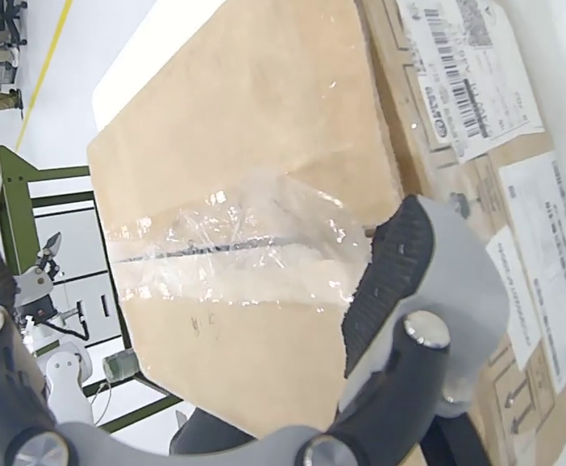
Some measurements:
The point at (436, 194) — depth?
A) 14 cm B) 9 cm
A) 14 cm

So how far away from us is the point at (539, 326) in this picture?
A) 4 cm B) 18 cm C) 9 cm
B) 18 cm

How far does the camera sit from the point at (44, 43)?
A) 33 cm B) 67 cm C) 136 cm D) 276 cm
D) 276 cm

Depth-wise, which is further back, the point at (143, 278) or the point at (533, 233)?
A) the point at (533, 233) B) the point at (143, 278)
B) the point at (143, 278)

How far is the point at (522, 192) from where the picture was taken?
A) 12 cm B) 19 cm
B) 19 cm

